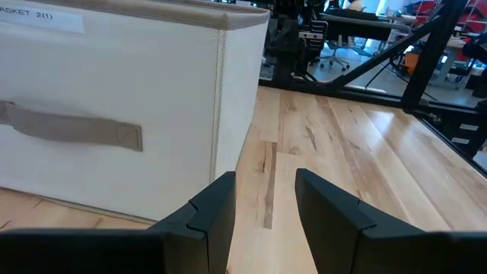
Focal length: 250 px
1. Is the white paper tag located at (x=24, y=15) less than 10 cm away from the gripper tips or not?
no
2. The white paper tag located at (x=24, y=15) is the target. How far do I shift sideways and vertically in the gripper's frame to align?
17.2 cm left, 7.9 cm up
